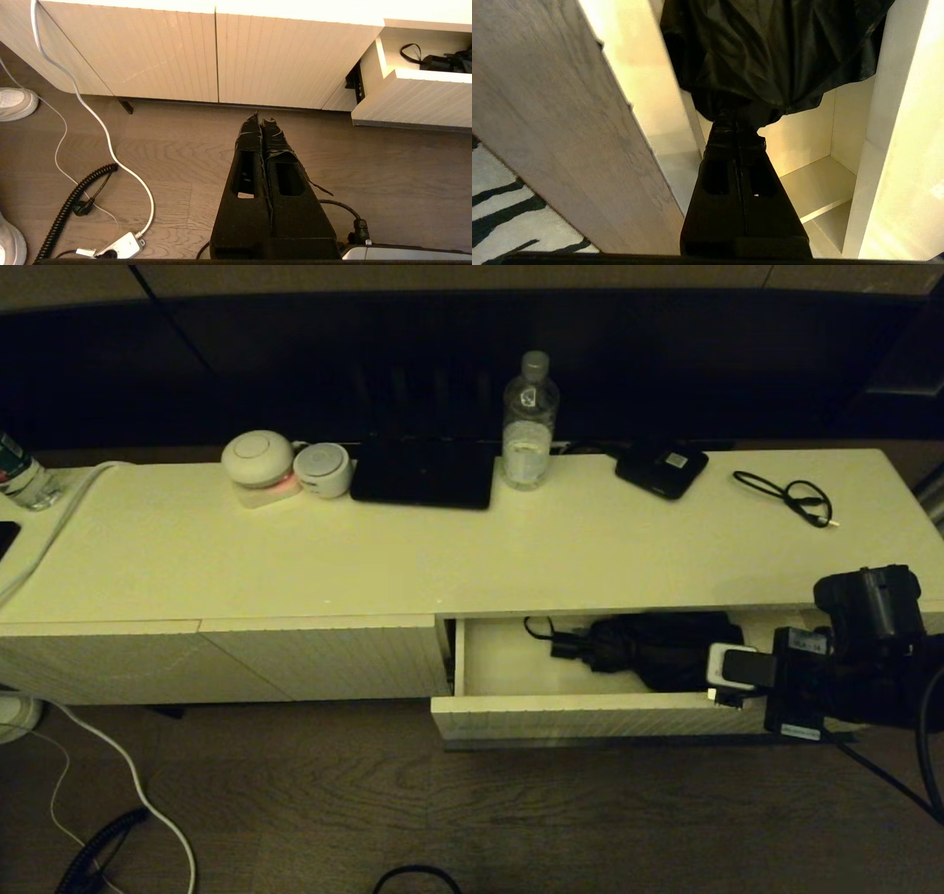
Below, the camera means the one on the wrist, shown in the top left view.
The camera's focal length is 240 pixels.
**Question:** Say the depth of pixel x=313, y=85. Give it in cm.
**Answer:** ~60.9 cm.

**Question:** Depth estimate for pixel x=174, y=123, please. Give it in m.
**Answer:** ~0.838 m.

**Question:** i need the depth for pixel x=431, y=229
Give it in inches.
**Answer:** ~28.4 in.

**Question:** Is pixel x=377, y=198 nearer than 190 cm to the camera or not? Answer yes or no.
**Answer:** Yes.

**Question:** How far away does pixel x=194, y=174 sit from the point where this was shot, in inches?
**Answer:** ~30.3 in.

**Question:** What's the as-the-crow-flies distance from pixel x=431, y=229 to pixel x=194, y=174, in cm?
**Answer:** ~74.1 cm.

